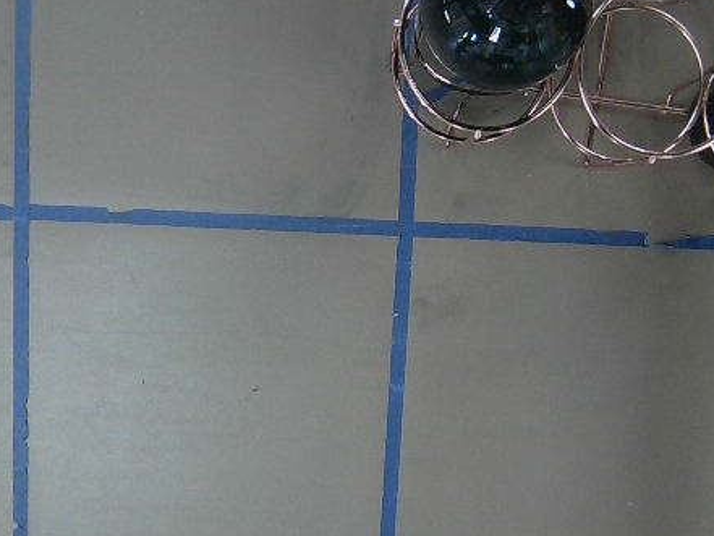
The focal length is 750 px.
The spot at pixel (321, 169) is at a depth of 47.5 cm.
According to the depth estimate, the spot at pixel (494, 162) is 47.3 cm from the camera.
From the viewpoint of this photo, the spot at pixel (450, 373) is 48.4 cm away.
